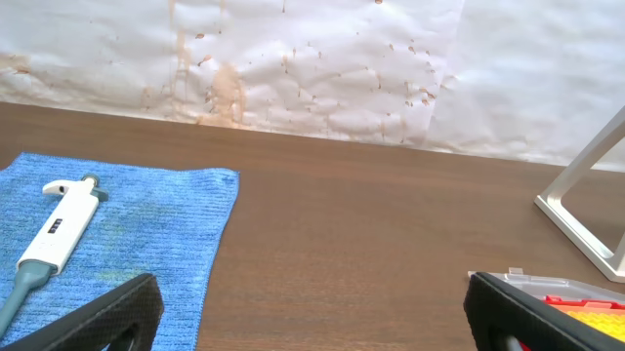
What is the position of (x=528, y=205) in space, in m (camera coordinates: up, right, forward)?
(-0.045, 0.355, 0.500)

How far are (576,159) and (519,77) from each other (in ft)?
0.673

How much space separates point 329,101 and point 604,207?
0.500 meters

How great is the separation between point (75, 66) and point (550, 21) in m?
0.837

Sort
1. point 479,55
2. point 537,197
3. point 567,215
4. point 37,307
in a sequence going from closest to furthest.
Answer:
point 37,307, point 567,215, point 537,197, point 479,55

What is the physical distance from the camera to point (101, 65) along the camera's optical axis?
0.564 m

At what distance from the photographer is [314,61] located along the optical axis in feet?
1.851

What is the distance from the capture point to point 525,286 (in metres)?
0.337

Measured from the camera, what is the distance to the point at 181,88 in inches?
22.96

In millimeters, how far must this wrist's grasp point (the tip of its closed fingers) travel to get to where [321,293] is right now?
223

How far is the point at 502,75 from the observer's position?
580 mm

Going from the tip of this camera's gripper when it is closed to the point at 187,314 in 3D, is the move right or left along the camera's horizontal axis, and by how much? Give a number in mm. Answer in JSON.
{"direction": "left", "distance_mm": 100}

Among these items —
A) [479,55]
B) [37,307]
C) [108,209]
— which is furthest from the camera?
[479,55]

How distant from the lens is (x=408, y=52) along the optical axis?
0.557 metres

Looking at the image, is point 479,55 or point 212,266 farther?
point 479,55

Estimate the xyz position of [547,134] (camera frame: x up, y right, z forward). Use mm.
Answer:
(86, 488, 633)

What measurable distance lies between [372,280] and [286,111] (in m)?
0.377

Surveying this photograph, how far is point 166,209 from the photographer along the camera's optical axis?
37.8 centimetres

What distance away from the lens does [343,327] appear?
0.277m

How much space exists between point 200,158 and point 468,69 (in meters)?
0.496

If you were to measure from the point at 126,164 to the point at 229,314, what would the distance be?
0.300 metres

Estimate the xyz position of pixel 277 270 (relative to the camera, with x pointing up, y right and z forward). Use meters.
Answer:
(-0.096, -0.028, 0.324)

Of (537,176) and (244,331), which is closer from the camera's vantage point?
(244,331)

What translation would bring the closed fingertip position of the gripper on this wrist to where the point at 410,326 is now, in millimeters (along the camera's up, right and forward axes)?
(-100, 95, 189)

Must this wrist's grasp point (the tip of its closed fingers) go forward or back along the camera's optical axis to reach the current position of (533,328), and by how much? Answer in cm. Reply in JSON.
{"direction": "back", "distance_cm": 3.1}

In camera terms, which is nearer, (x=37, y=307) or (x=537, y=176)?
(x=37, y=307)

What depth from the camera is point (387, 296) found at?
0.311 m
